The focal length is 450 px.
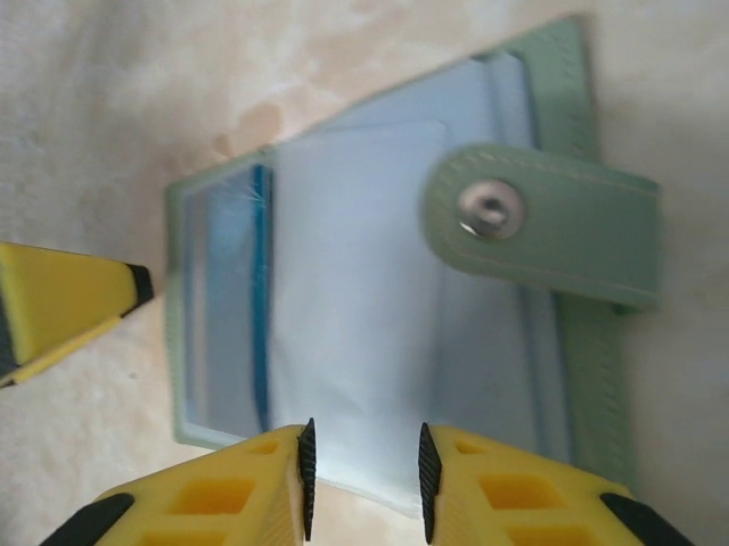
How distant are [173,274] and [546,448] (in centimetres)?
15.9

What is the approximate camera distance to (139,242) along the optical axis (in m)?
0.212

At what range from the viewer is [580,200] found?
81mm

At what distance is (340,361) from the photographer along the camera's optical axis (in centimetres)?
12.9

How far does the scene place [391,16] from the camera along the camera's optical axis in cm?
12.5

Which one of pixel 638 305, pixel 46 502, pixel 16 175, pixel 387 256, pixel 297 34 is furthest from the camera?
pixel 16 175

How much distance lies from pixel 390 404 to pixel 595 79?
9.0 cm

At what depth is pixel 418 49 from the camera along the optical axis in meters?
0.119

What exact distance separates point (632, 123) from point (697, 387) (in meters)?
0.052

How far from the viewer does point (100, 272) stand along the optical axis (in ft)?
0.477

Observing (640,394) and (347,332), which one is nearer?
(640,394)

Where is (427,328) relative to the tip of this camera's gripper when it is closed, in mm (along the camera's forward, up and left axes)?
(19, 23, -15)

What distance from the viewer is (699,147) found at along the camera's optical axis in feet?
0.270

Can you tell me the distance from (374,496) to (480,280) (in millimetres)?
69

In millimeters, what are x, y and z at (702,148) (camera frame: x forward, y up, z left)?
(82, 24, -62)

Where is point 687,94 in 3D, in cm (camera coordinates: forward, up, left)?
(8.3, 3.4, -6.1)

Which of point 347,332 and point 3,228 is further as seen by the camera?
point 3,228

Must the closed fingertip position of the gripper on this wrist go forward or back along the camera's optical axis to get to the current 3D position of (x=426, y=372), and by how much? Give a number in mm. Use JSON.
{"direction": "forward", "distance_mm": 19}

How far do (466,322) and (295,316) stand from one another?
5.7 cm

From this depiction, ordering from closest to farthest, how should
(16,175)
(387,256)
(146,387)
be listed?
(387,256) < (146,387) < (16,175)

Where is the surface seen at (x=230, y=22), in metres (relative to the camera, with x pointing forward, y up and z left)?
(0.171, 0.098, 0.052)

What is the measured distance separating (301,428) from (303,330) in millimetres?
52

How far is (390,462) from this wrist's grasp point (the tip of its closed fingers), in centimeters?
3.2

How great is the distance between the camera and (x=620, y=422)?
8.8 cm

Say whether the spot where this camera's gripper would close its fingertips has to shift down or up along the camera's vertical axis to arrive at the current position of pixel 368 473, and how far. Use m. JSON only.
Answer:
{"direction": "down", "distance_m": 0.020}

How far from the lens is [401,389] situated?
4.61 inches

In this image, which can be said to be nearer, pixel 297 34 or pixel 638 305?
pixel 638 305
